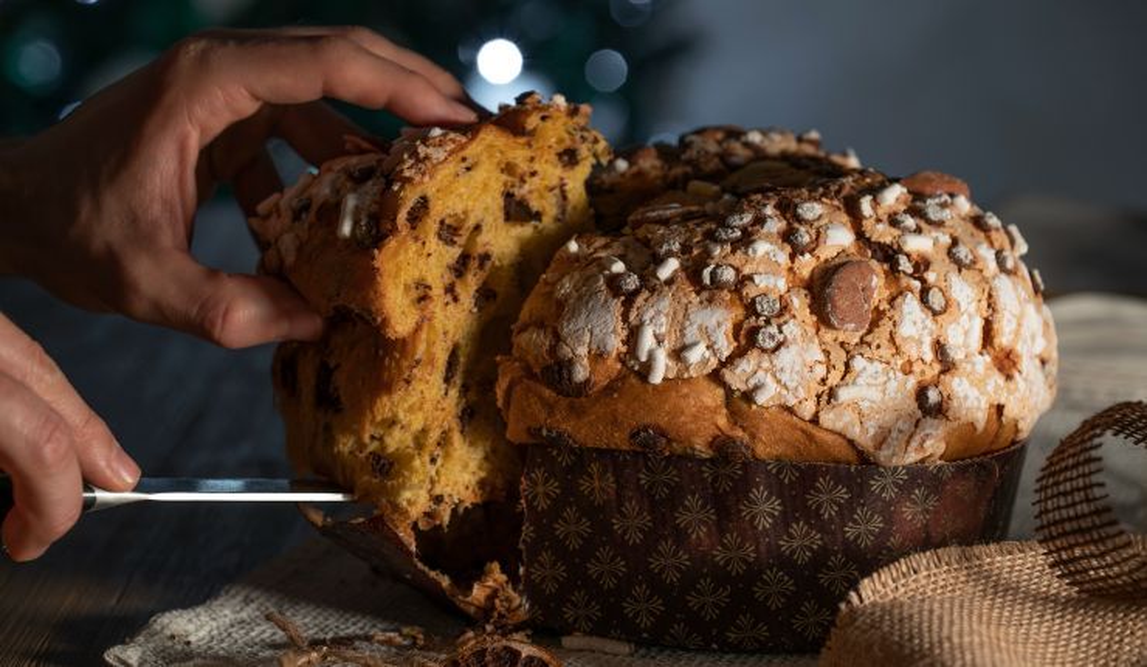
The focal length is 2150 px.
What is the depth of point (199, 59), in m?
0.73
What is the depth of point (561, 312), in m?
0.67
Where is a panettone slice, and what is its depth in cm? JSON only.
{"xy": [423, 309], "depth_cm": 69.4}
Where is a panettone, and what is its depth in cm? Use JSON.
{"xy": [781, 314], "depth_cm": 65.8}
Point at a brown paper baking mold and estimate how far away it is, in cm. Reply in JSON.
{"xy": [735, 542], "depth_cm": 67.1}
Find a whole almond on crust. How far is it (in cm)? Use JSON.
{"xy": [848, 295], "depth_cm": 65.9}
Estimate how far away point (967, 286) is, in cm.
67.9
